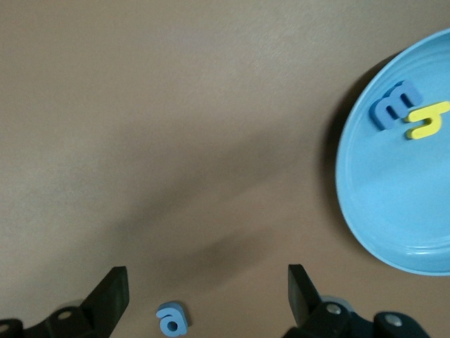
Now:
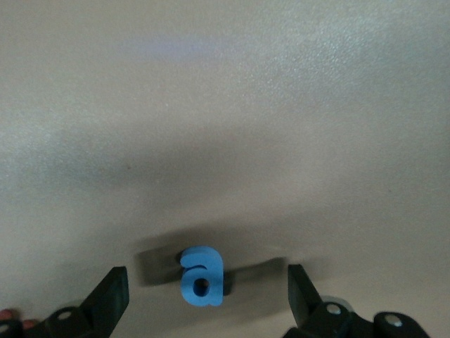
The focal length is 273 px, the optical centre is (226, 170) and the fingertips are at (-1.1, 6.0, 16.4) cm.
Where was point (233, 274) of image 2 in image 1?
[191, 315]
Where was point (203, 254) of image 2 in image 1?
[171, 308]
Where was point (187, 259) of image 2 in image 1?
[161, 312]
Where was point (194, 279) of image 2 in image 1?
[167, 322]
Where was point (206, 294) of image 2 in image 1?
[176, 329]
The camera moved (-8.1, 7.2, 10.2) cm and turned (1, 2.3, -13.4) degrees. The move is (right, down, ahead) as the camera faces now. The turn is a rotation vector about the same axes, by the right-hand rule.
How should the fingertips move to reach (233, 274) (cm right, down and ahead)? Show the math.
Same point in image 1: (191, 315)
Lens distortion: small
Corrected for the turn = (191, 315) rotated by (-1, -2.3, 13.4) degrees = (146, 309)
Shift in x = 146 - 233 = -87 px
Pixels from centre = 146 - 226 = -80 px
Depth = (focal length × move right - pixels from centre × move ahead) / shift = (273 × (-8.1) - (-80) × 10.2) / (-87) = (-2211.3 - (-816)) / (-87) = -1395.3 / (-87) = 16.0 cm
Right of the camera = (x - centre x) × depth / focal length = (233 - 226) × 16.0 / 273 = 0.4 cm
Down from the camera = (y - centre y) × depth / focal length = (274 - 170) × 16.0 / 273 = 6.1 cm
Offset = (right, down, depth) - fingertips = (0.4, 6.1, 16.0) - (-1.1, 6.0, 16.4) = (1.5, 0.1, -0.4) cm
Between the fingers? yes
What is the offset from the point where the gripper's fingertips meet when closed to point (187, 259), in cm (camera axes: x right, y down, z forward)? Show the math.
Same point in image 1: (161, 312)
Lens distortion: small
Corrected for the turn = (161, 312) rotated by (-1, -2.3, 13.4) degrees = (116, 299)
Shift in x = 116 - 187 = -71 px
Pixels from centre = 116 - 226 = -110 px
Depth = (focal length × move right - pixels from centre × move ahead) / shift = (273 × (-8.1) - (-110) × 10.2) / (-71) = (-2211.3 - (-1122)) / (-71) = -1089.3 / (-71) = 15.3 cm
Right of the camera = (x - centre x) × depth / focal length = (187 - 226) × 15.3 / 273 = -2.2 cm
Down from the camera = (y - centre y) × depth / focal length = (259 - 170) × 15.3 / 273 = 5.0 cm
Offset = (right, down, depth) - fingertips = (-2.2, 5.0, 15.3) - (-1.1, 6.0, 16.4) = (-1.1, -1.0, -1.1) cm
Between the fingers? maybe
